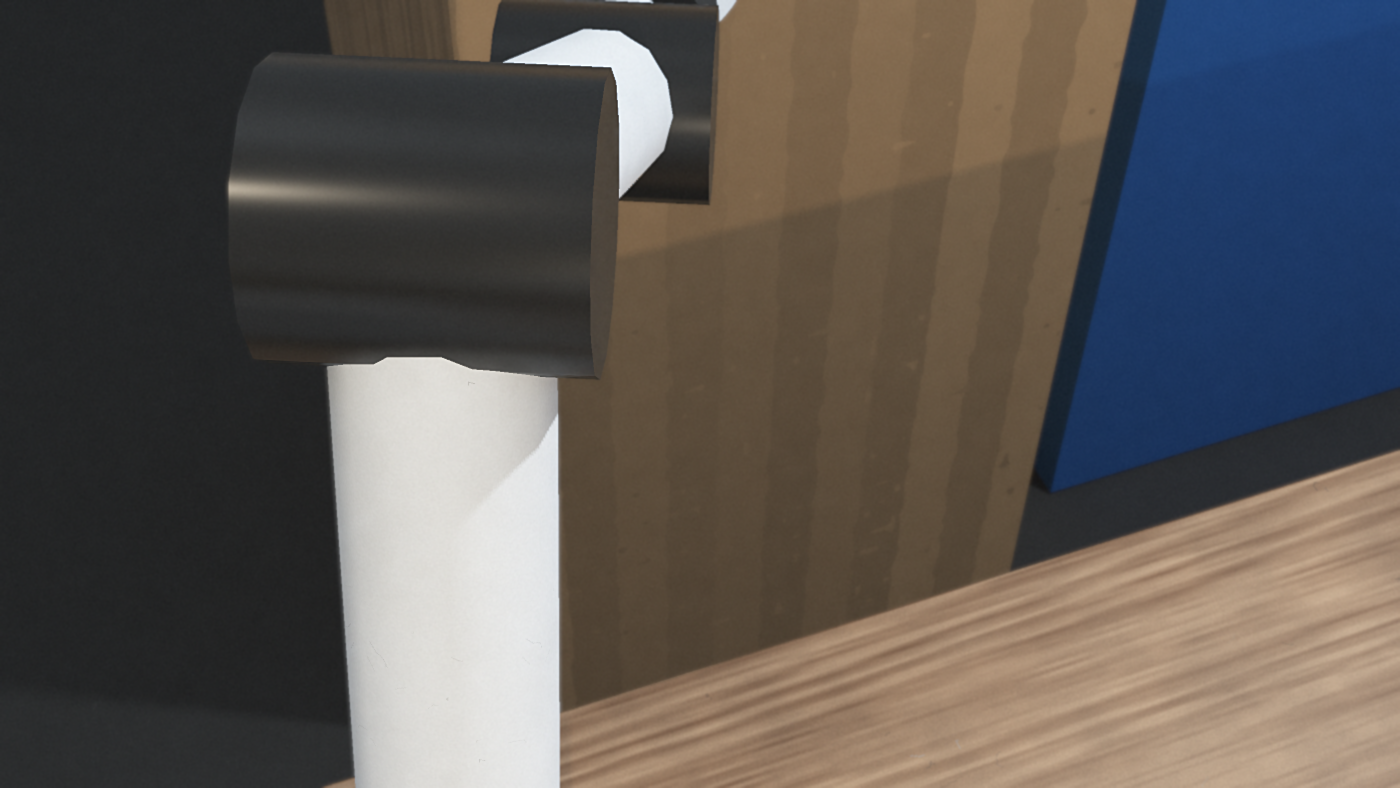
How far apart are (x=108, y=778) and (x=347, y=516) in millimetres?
1420

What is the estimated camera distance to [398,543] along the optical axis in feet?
1.45

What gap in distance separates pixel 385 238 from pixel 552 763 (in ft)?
0.54

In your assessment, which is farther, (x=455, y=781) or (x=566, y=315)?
(x=455, y=781)

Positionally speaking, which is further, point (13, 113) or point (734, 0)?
point (13, 113)

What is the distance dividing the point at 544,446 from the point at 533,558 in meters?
0.03

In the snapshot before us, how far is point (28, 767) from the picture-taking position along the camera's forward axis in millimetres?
1759

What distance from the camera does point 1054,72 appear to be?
1389 mm

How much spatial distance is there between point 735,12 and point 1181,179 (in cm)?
61.9

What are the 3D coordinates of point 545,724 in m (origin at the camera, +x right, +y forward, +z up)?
(-0.040, 0.485, -0.086)

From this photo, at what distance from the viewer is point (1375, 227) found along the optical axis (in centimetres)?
186.1

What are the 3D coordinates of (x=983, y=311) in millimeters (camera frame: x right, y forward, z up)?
(237, 1563, 69)

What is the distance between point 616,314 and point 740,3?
275 millimetres

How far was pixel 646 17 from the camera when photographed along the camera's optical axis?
660 mm

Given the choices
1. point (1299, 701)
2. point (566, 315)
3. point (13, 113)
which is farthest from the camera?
point (13, 113)

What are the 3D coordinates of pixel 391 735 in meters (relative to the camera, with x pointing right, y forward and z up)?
(-0.078, 0.472, -0.086)

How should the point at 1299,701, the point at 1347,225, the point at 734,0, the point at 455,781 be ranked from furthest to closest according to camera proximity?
1. the point at 1347,225
2. the point at 734,0
3. the point at 1299,701
4. the point at 455,781

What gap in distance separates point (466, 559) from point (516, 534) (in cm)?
1.3

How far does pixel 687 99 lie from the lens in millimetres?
648

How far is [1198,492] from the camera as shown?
6.560 ft

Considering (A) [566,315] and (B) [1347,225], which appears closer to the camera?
(A) [566,315]

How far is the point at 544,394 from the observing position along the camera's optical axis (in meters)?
0.44

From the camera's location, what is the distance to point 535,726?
480mm
